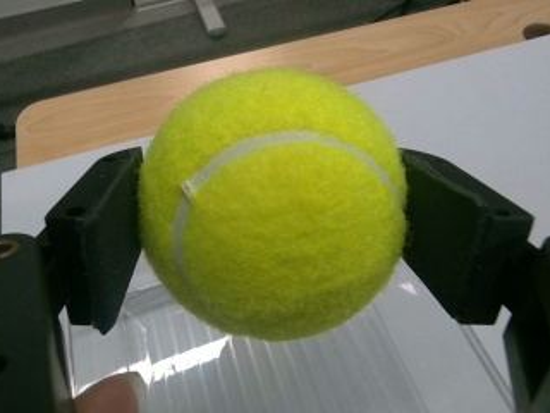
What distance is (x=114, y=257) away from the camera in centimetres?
8.3

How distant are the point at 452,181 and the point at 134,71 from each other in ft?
4.613

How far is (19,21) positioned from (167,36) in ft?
2.000

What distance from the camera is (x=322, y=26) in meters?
1.514

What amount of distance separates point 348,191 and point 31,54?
5.360 feet

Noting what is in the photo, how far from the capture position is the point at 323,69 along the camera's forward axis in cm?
38.2

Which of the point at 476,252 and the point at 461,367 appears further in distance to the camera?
the point at 461,367

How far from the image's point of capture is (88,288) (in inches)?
2.96

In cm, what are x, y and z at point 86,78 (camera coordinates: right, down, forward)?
(-66.7, -45.5, 125.9)

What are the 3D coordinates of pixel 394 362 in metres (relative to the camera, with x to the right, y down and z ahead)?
(0.068, 0.089, 0.220)

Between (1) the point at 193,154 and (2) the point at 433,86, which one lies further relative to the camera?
(2) the point at 433,86

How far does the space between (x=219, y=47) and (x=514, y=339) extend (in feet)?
4.870

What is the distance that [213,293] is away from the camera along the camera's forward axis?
0.086 meters

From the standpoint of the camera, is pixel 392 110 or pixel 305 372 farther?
pixel 392 110

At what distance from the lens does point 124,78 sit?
1.272 metres

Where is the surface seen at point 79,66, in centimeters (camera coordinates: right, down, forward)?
(-70.9, -51.0, 128.8)

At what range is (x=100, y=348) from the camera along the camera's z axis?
0.691 ft

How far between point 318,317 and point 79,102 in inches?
13.55

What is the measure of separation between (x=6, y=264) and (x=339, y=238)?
67 millimetres

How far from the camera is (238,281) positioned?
0.274 ft

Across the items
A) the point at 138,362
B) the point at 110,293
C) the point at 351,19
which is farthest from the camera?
the point at 351,19

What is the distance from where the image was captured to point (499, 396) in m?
0.214

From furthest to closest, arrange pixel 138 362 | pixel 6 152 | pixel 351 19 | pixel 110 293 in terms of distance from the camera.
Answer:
pixel 351 19 → pixel 6 152 → pixel 138 362 → pixel 110 293
